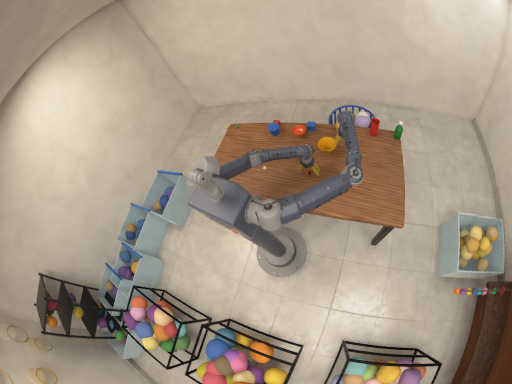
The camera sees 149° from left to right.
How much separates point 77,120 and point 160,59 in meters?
1.89

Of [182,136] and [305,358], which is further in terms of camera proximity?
[182,136]

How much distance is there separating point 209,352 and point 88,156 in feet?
9.38

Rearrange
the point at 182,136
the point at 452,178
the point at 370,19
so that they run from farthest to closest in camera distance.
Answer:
the point at 182,136
the point at 452,178
the point at 370,19

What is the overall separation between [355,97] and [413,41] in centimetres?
133.0

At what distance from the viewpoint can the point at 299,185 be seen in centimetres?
143.3

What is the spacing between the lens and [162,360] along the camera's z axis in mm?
1760

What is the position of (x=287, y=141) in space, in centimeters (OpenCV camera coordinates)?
(27.4, -44.0, 166.3)

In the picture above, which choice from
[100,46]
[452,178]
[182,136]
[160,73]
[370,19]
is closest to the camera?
[370,19]

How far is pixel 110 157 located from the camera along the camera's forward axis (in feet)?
7.90

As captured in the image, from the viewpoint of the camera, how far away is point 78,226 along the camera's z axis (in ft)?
6.58

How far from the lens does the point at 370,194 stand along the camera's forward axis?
1.21m

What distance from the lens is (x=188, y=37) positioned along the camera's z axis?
2338mm

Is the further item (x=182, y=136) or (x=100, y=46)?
(x=182, y=136)

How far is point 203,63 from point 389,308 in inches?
167.46

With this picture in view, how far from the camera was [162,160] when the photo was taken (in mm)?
3366

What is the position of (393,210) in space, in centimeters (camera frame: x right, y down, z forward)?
(92.4, 12.4, 109.7)

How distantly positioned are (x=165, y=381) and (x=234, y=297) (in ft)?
5.84

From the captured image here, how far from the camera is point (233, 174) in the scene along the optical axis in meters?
1.19

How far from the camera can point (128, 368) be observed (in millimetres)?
1621

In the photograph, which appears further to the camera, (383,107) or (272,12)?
(383,107)

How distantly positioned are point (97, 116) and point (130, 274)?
7.585 feet

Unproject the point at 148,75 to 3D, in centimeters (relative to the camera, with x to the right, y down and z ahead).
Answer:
(-187.3, -203.0, 265.7)
